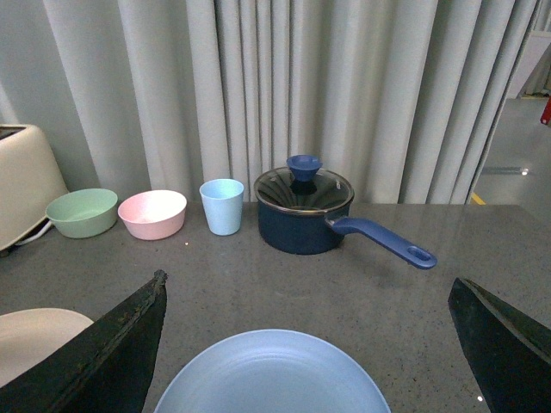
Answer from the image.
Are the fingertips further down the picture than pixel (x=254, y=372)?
No.

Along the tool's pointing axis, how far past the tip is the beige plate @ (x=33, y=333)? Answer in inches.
7.8 in.

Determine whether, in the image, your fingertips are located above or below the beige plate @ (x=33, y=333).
Above.

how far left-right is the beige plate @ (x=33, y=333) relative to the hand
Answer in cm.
29.7 cm left.

